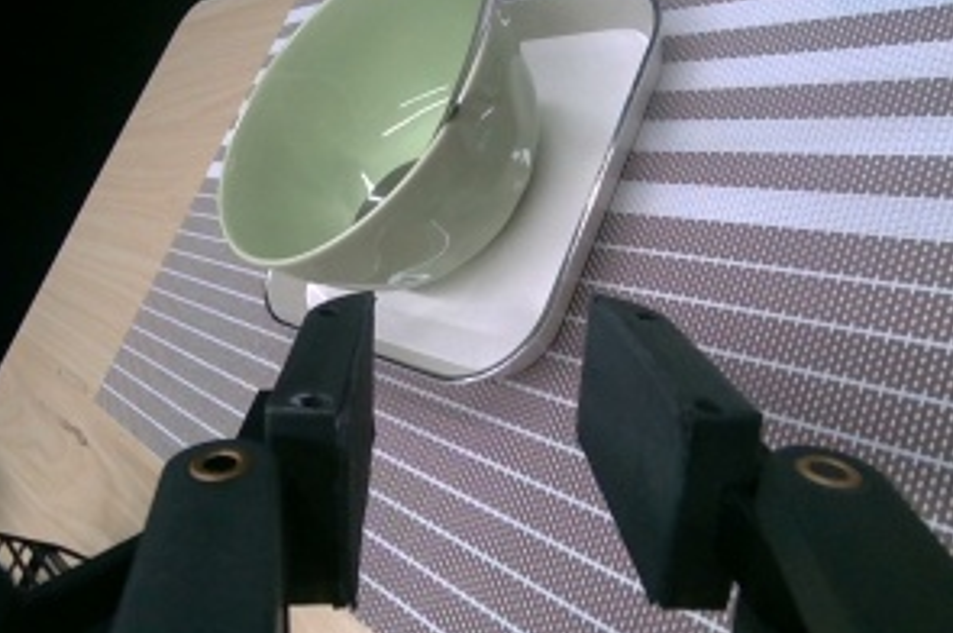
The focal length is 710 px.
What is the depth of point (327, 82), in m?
0.279
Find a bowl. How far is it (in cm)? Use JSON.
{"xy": [373, 176], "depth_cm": 29.0}
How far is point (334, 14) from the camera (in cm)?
26.8
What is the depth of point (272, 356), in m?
0.318
